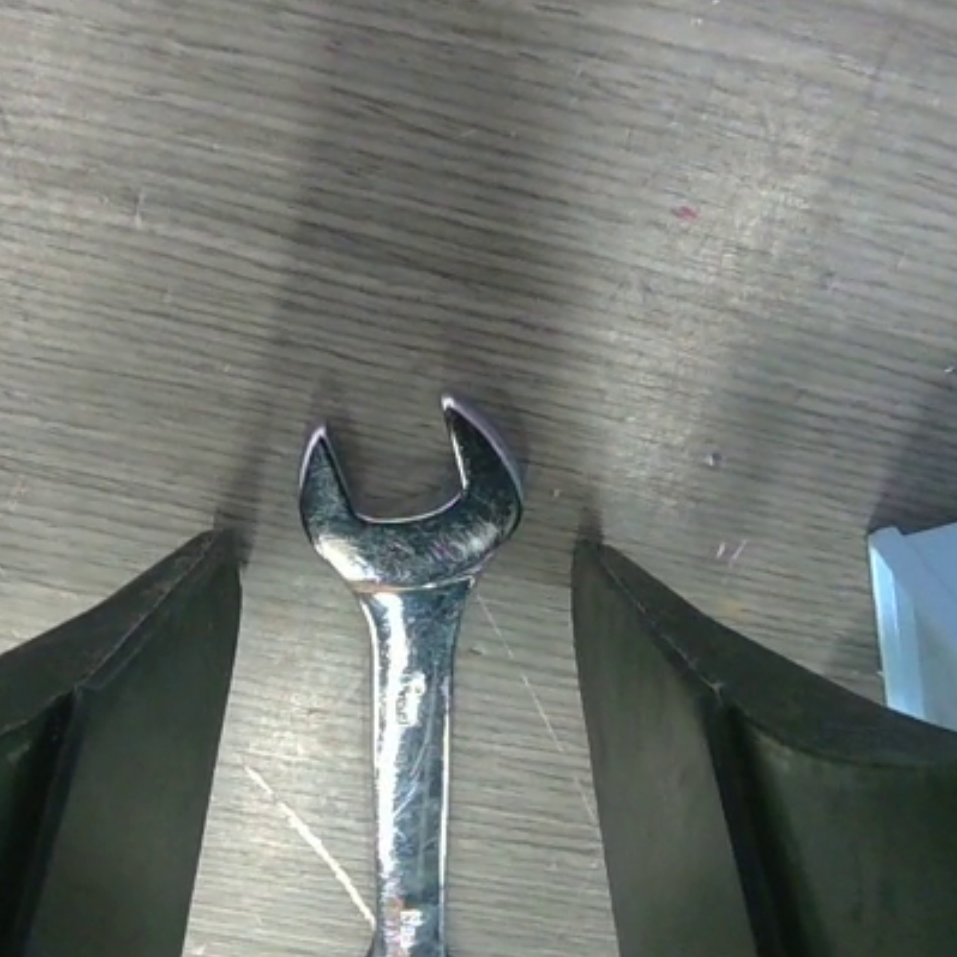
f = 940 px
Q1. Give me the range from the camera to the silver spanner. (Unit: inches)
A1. 5.7

